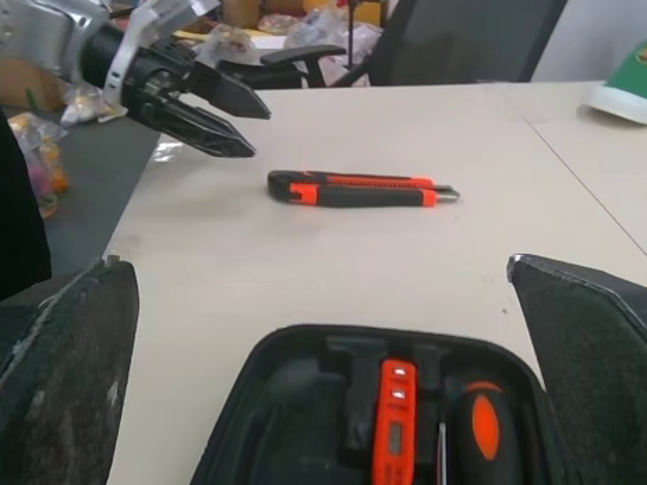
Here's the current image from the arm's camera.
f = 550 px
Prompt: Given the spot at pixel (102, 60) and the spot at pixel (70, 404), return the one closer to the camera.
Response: The spot at pixel (70, 404) is closer.

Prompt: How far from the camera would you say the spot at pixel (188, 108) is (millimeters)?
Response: The spot at pixel (188, 108) sits about 388mm away.

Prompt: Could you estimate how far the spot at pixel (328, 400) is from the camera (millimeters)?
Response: It's about 279mm away.

